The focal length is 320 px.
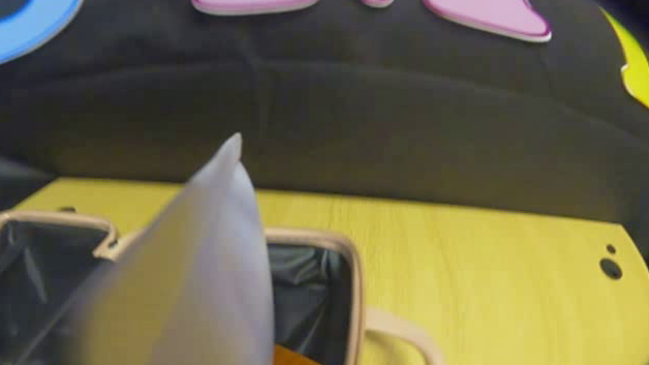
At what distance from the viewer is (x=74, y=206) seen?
0.407 metres

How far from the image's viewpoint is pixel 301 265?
10.45 inches

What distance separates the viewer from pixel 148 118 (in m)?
0.353

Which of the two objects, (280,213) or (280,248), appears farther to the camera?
(280,213)

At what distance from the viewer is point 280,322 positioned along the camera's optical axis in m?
0.233

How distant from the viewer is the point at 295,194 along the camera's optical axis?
0.444 m

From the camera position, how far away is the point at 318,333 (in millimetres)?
223

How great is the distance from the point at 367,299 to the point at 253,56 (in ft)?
0.972

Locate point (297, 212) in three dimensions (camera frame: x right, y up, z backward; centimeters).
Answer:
(-3.6, -4.4, -40.9)

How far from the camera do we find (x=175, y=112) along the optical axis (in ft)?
1.139

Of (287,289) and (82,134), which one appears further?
(82,134)

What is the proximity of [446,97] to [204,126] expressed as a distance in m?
0.302

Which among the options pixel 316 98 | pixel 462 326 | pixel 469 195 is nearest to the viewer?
pixel 462 326

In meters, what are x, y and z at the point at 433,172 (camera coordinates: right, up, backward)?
(0.150, 0.022, -0.395)

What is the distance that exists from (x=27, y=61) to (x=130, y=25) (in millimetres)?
192

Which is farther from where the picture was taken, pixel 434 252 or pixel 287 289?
pixel 434 252

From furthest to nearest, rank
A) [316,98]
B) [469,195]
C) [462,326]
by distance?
[469,195] → [316,98] → [462,326]

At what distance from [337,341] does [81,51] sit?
445mm

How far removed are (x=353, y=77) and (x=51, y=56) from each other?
0.381m

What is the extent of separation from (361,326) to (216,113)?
11.81 inches

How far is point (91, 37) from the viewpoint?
25.6 centimetres

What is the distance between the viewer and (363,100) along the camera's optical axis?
0.335 meters

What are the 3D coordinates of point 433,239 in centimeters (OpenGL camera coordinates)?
(14.5, -7.1, -37.4)
